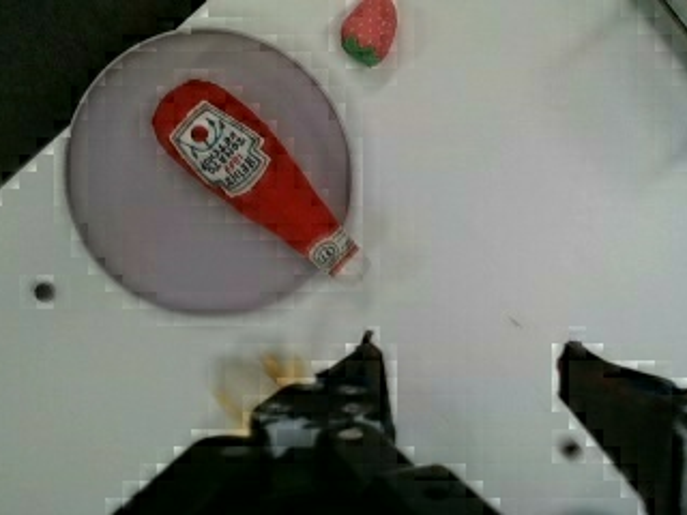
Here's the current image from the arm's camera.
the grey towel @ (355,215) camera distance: not in the image
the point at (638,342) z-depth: 59.5 cm
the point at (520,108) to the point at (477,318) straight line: 19.2 cm
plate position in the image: (151,252)
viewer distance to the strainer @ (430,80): not in view
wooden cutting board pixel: wooden cutting board not visible
